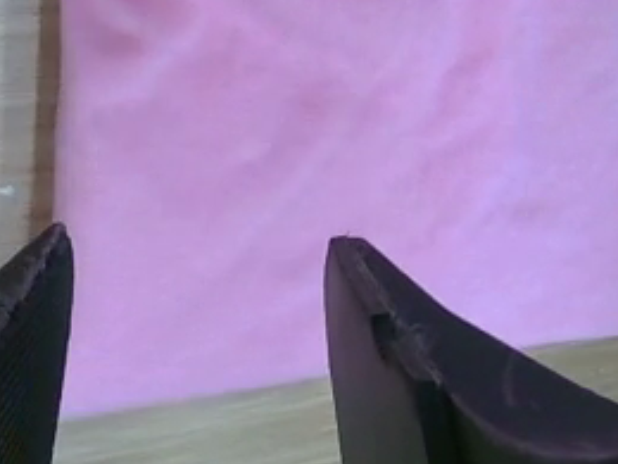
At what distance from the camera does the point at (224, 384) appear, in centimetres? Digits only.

27

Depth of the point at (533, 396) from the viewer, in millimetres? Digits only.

83

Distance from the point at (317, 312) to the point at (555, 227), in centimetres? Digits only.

9

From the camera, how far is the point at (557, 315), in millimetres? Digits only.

323

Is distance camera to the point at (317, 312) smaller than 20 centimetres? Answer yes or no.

no

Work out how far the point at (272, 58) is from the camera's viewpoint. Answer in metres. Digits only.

0.23

